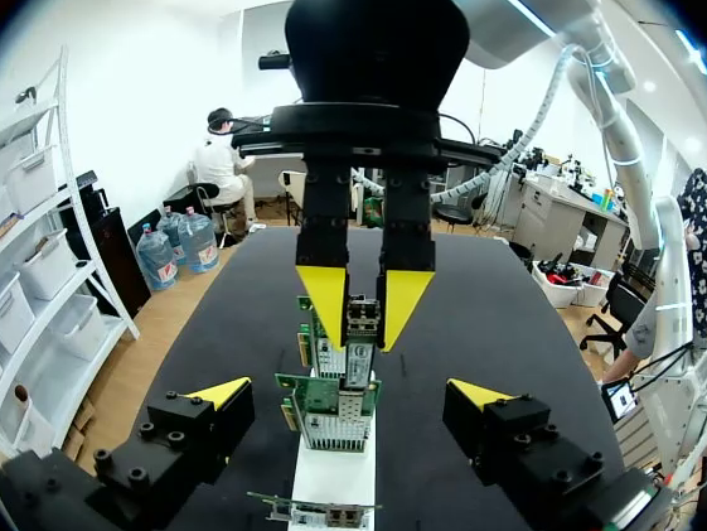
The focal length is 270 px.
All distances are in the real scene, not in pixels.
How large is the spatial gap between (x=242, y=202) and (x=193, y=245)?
76.1cm

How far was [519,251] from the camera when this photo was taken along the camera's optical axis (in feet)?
5.691

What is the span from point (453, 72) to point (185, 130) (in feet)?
9.804

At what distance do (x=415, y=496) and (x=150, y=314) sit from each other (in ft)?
6.030

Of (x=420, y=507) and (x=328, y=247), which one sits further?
(x=420, y=507)

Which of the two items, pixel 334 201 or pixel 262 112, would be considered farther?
pixel 262 112

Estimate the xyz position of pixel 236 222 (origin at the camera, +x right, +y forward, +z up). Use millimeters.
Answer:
(-1102, 2317, 420)

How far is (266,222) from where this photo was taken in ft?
8.575

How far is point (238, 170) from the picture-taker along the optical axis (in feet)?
6.554

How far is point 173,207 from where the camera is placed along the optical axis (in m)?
1.862

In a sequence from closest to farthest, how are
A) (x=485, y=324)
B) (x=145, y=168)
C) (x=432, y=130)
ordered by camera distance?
1. (x=432, y=130)
2. (x=485, y=324)
3. (x=145, y=168)

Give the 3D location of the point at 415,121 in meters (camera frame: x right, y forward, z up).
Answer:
(0.031, 0.116, 0.072)

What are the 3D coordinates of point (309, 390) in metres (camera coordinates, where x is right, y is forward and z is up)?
(-0.028, 0.156, -0.080)

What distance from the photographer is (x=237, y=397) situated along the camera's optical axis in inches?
3.23

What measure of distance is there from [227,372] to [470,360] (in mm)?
337

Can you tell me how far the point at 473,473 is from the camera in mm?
197

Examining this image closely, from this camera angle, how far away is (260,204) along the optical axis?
3034 millimetres

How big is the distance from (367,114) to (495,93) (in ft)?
10.791

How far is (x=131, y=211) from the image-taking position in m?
1.575

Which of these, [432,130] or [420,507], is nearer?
[432,130]

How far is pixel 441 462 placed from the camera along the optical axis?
0.701 ft

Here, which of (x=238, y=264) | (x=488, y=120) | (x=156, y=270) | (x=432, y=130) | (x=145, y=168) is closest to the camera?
(x=432, y=130)

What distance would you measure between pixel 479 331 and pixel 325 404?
1.018ft
